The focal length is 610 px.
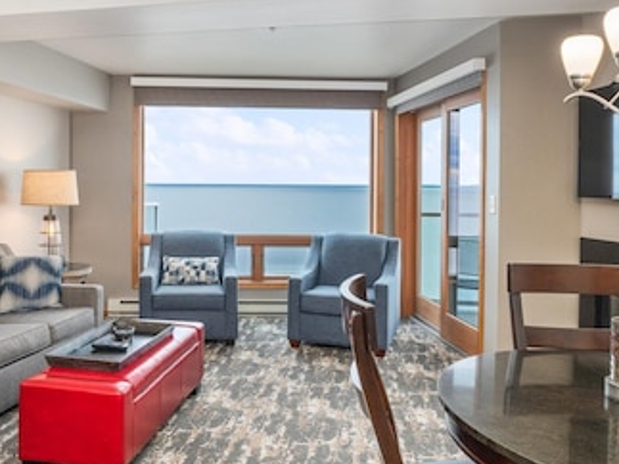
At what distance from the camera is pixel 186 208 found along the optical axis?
22.3 ft

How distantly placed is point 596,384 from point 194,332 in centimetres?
245

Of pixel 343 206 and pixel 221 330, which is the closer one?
pixel 221 330

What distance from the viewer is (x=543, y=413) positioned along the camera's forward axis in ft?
5.11

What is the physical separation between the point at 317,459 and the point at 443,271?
9.46 ft

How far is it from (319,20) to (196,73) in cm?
283

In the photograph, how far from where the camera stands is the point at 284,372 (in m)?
4.36

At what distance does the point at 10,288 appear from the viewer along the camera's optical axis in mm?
4031

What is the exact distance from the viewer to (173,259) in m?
5.36

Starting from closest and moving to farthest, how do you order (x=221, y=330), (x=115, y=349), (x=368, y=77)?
1. (x=115, y=349)
2. (x=221, y=330)
3. (x=368, y=77)

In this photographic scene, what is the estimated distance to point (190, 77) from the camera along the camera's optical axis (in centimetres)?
605

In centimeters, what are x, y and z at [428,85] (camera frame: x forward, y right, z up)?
(526, 98, 124)

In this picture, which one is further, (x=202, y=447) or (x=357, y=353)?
(x=202, y=447)

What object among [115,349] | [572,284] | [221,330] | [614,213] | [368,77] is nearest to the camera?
[572,284]

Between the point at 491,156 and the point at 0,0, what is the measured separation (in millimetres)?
3293

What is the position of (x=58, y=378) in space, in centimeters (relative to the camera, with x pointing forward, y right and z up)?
(269, -115, -67)

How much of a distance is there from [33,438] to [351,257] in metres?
3.33

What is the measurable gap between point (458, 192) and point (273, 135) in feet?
7.83

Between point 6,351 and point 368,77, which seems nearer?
point 6,351

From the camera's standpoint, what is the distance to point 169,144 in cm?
654

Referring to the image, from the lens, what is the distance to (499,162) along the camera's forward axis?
14.0 ft

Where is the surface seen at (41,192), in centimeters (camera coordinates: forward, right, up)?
(468, -216, 32)

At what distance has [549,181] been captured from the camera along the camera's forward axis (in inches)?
168
